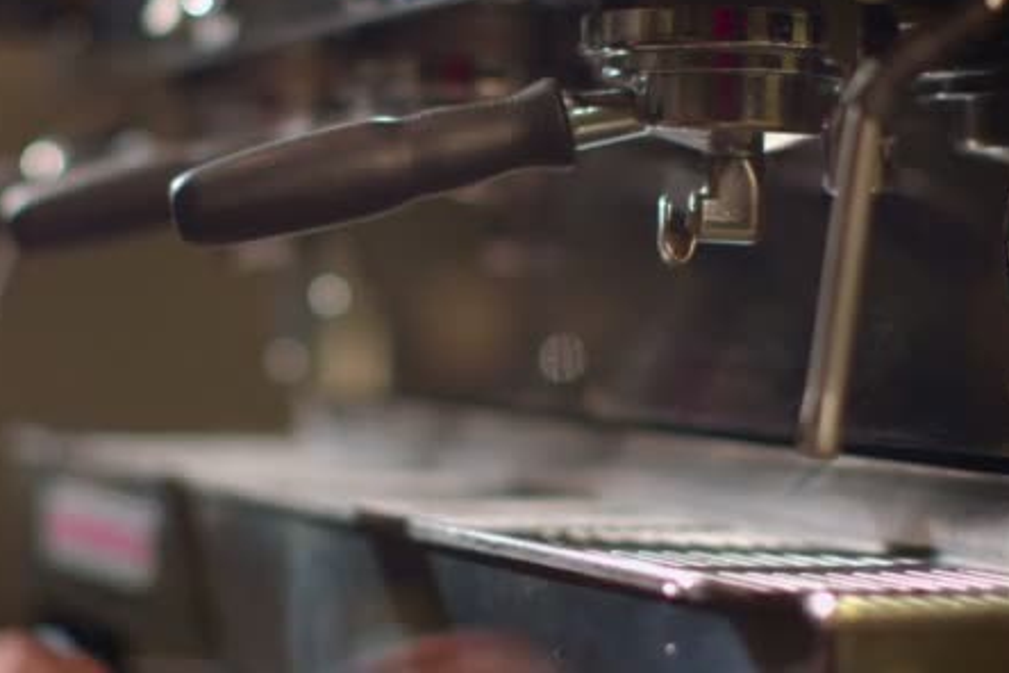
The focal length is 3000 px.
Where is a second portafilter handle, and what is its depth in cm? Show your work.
Pixel: (385, 167)
Edge pixels: (176, 212), (630, 112)
Size in the image = sqrt((630 - 176)**2 + (212 - 112)**2) = 465 px
Actual size ~ 13.7 cm
Depth = focal length * actual size / size in the image = 3000 * 13.7 / 465 = 88.4 cm
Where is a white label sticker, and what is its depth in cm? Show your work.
Pixel: (101, 533)
Edge pixels: (39, 503), (157, 562)
Size in the image = sqrt((157 - 39)**2 + (562 - 503)**2) = 132 px
Actual size ~ 5.7 cm
Depth = focal length * actual size / size in the image = 3000 * 5.7 / 132 = 129.5 cm
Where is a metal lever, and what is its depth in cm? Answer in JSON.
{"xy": [857, 203], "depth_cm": 81.1}
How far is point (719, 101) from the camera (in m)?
0.891
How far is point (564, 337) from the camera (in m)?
1.238
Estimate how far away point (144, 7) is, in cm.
135.7
